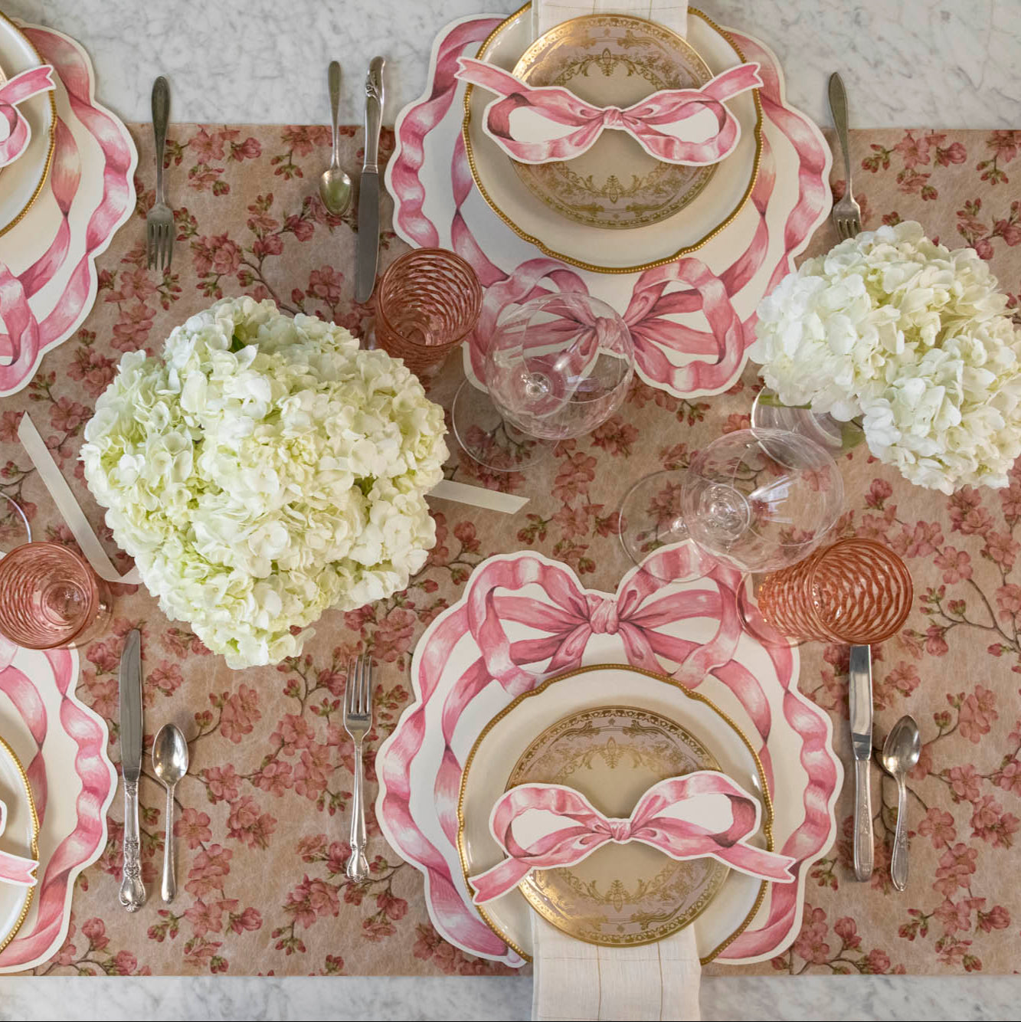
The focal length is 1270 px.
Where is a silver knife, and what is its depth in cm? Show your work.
Pixel: (132, 770)
Endpoints: (132, 630), (132, 911)
Span in the image = 911 - 630 = 281 px
Actual span: about 23.1 cm
Distance = focal length * actual span / span in the image = 1270 * 23.1 / 281 = 104.4 cm
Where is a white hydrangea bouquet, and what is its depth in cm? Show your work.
Pixel: (266, 473)
Endpoints: (97, 403), (431, 544)
Span in the image = sqrt((431 - 97)^2 + (544 - 403)^2) = 363 px
Actual span: about 24.6 cm
Distance = focal length * actual span / span in the image = 1270 * 24.6 / 363 = 86.1 cm
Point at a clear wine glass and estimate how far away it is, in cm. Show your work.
Pixel: (736, 505)
Endpoints: (621, 534), (840, 478)
Span in the image = sqrt((840 - 621)^2 + (534 - 478)^2) = 226 px
Actual span: about 18.2 cm
Distance = focal length * actual span / span in the image = 1270 * 18.2 / 226 = 102.3 cm
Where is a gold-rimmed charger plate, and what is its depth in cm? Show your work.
Pixel: (586, 698)
Endpoints: (466, 765), (770, 814)
Span in the image = sqrt((770 - 466)^2 + (814 - 765)^2) = 308 px
Actual span: about 25.7 cm
Distance = focal length * actual span / span in the image = 1270 * 25.7 / 308 = 106.0 cm
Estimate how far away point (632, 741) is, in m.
1.052
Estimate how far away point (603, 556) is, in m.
1.094
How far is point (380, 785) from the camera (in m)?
1.065
